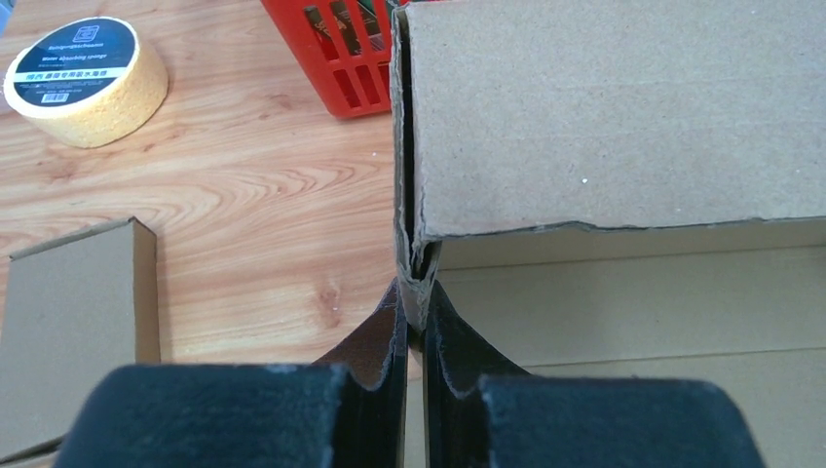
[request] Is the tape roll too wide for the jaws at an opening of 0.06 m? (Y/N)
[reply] Y
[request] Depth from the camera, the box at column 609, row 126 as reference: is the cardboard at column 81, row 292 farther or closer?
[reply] farther
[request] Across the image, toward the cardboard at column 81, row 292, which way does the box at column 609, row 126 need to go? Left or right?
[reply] left
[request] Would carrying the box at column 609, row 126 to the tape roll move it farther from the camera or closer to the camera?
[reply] farther
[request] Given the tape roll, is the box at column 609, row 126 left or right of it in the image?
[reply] right
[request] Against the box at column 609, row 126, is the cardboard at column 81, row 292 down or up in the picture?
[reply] down
